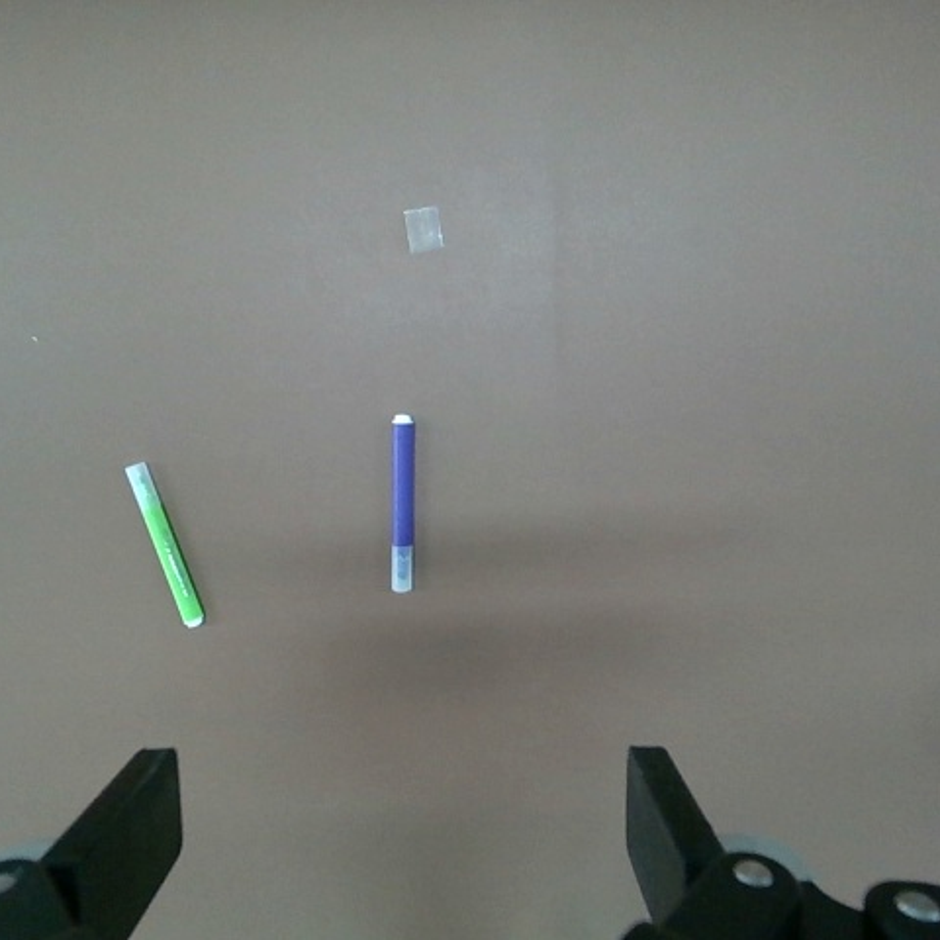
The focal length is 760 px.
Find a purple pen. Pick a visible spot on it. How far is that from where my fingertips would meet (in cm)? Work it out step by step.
Where the fingertips would meet: at (404, 765), depth ≈ 16.4 cm
Purple pen: at (404, 429), depth ≈ 55.3 cm
Forward = object depth - fingertip depth = 55.3 - 16.4 = 38.9 cm
Right of the fingertips ≈ -2.5 cm
Down from the fingertips ≈ -9.8 cm
Distance = √(forward² + right² + down²) = √(38.9² + (-2.5)² + (-9.8)²) = 40.2 cm
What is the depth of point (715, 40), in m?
0.50
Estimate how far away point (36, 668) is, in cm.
60.5
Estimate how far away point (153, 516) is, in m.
0.57
